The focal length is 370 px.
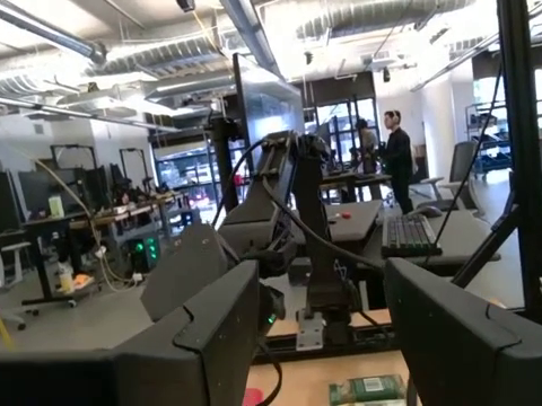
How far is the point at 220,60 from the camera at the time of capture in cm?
511.7

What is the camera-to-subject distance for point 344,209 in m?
1.37

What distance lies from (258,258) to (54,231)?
432.6 cm

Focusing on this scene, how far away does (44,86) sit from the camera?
4.77 meters

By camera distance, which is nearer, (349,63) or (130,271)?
(130,271)

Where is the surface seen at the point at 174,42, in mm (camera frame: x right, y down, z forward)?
(-1117, -1869, 4295)

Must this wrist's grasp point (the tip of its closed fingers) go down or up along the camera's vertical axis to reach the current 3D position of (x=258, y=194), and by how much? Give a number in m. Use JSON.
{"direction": "up", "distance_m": 0.029}

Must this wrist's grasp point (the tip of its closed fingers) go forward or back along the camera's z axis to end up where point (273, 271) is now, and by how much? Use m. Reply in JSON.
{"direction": "forward", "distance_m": 0.207}

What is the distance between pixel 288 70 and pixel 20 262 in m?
4.02

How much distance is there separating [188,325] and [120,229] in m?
5.14

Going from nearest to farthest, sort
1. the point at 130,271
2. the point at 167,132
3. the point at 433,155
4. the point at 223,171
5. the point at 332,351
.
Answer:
the point at 332,351 < the point at 223,171 < the point at 130,271 < the point at 433,155 < the point at 167,132

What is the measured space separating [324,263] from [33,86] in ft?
17.64

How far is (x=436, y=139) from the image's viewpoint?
5324mm

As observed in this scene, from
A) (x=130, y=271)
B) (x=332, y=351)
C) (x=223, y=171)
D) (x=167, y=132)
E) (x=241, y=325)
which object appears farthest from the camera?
(x=167, y=132)

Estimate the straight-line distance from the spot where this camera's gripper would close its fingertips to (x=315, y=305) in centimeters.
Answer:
61.7

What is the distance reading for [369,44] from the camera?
5.14m

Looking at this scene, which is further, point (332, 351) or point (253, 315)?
point (332, 351)

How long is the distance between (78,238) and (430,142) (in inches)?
193.43

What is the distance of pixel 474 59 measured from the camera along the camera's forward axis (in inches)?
208.15

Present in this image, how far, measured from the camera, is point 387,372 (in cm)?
59.7

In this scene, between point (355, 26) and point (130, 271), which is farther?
point (130, 271)

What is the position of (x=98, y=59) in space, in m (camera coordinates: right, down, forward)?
(-2.012, -1.685, 4.350)

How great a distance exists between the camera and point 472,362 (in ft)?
0.21

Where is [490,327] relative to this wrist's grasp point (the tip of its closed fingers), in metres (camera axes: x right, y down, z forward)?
(0.024, 0.002, -0.047)

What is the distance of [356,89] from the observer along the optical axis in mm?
5489

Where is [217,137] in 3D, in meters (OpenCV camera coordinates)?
(-0.170, -0.211, 1.180)

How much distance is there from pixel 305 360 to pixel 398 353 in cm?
17.0
